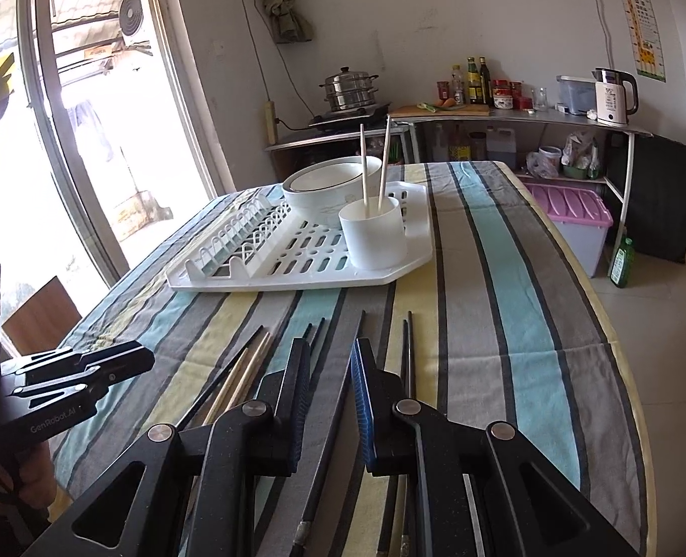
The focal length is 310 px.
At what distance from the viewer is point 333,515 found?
0.151 metres

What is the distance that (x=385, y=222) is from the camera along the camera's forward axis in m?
0.306

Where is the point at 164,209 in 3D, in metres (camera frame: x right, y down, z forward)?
(-1.958, -0.755, 2.939)

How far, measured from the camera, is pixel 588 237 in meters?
1.012

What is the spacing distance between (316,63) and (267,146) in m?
0.635

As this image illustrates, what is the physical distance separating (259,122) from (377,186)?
1.248 metres

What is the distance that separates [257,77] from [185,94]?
0.407 metres

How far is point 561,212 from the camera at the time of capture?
1.064m

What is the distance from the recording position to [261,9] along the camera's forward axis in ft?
3.868

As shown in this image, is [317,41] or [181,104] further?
[317,41]

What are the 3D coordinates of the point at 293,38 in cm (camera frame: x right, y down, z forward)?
(-26.8, -138.5, 137.7)

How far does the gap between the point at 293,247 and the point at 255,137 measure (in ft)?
3.941

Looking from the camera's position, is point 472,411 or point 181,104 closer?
point 472,411

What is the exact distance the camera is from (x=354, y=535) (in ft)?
0.450

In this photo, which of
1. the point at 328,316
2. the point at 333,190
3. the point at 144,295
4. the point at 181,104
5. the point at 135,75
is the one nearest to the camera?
the point at 328,316

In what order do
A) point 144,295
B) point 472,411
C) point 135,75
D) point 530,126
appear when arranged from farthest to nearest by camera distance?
point 135,75 > point 530,126 > point 144,295 > point 472,411

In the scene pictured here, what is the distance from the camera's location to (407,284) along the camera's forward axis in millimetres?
322

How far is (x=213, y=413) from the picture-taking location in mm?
227

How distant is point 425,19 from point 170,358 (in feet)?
5.816

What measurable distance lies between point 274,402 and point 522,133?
5.623 ft

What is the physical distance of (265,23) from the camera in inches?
48.92

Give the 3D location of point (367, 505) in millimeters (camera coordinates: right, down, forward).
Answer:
(17, 140, 153)
